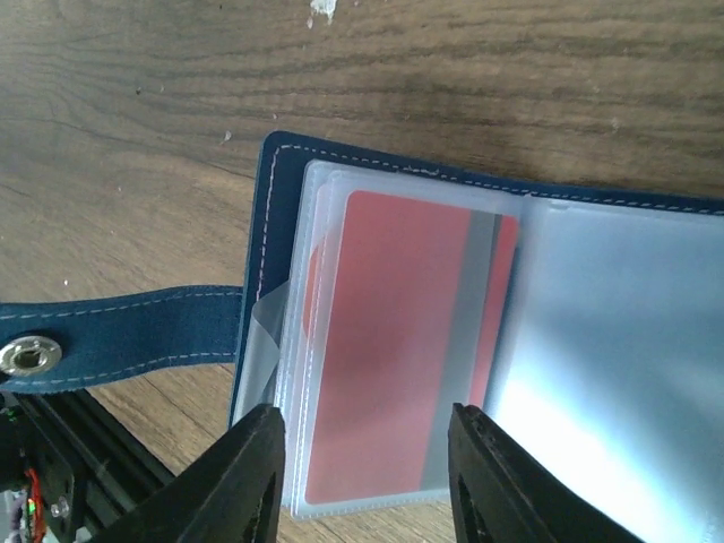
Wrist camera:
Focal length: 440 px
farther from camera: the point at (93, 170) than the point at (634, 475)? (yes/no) yes
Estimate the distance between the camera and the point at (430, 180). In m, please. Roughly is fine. 0.12 metres
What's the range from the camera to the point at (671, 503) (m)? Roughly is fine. 0.11 metres
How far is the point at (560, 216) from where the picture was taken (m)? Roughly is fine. 0.13 metres
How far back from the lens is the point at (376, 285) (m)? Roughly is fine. 0.11 metres
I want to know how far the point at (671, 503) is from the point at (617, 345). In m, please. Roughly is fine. 0.04 metres
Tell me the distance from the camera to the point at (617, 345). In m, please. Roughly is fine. 0.12 metres
